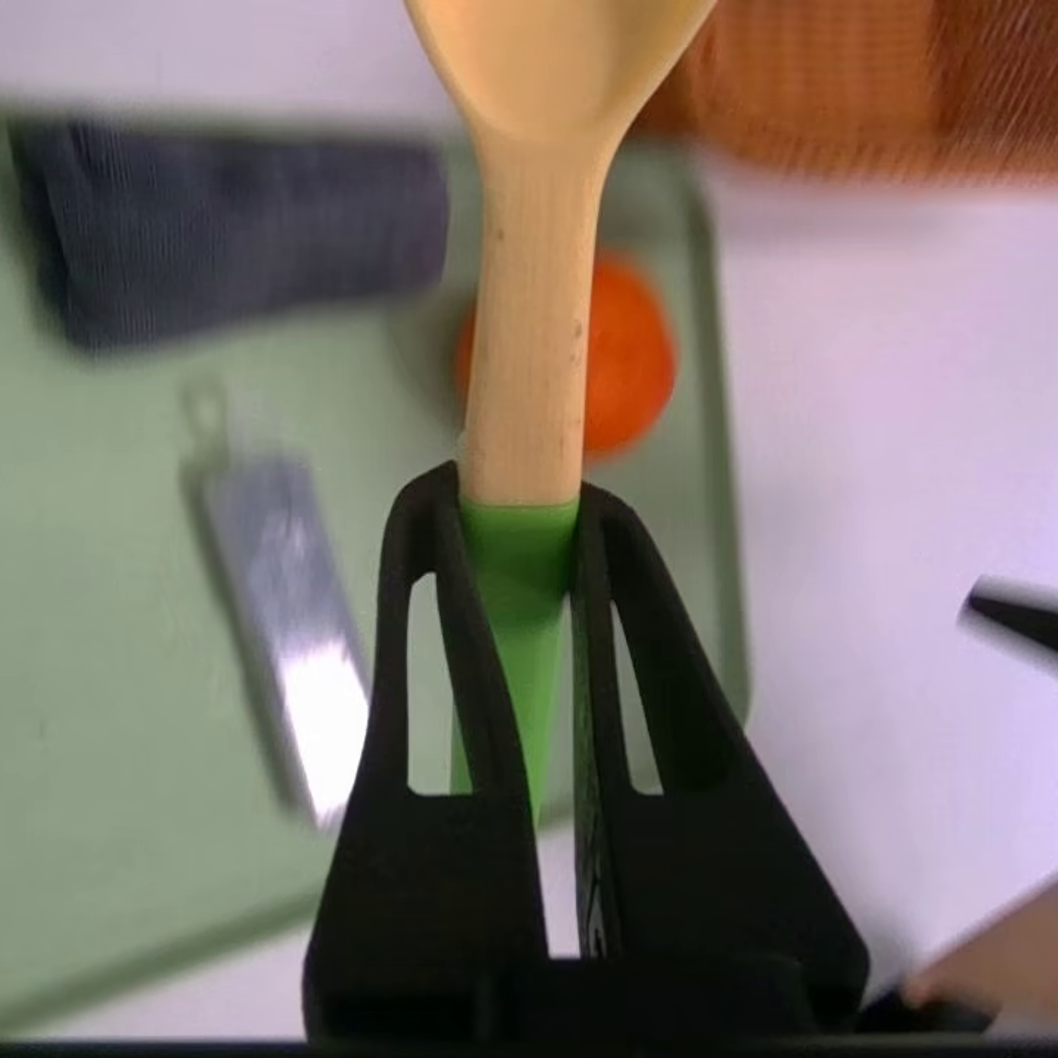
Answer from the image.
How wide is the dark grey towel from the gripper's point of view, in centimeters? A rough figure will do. Around 5cm
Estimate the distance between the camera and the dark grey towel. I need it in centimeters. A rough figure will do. Around 25cm
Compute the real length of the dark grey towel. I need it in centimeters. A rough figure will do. Around 12cm
